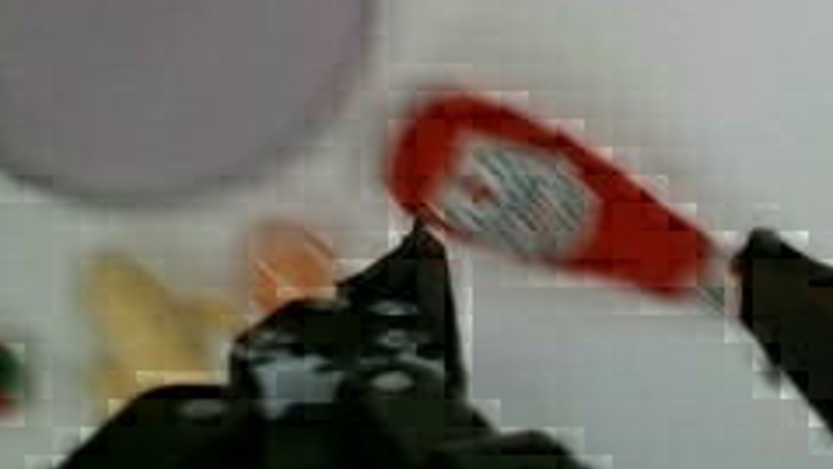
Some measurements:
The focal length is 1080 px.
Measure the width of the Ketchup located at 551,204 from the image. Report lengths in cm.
around 6.3cm
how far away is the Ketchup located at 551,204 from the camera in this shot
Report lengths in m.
around 0.534m
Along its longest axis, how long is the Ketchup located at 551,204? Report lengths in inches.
around 7.1in
